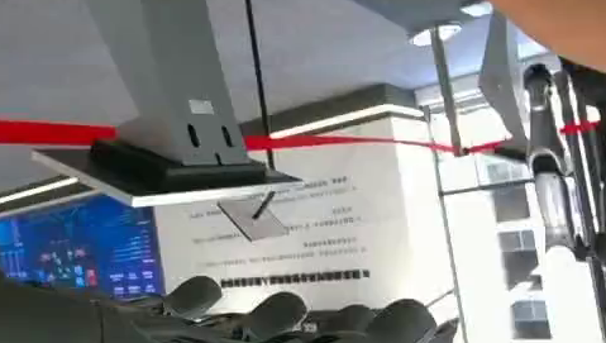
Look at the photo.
The camera sees point (x=372, y=204) at a depth of 17.2 feet.
The Euclidean distance from point (x=372, y=204) to point (x=191, y=184) measures 14.2 feet.
The range from the camera to point (x=562, y=204) is 5.5 feet.
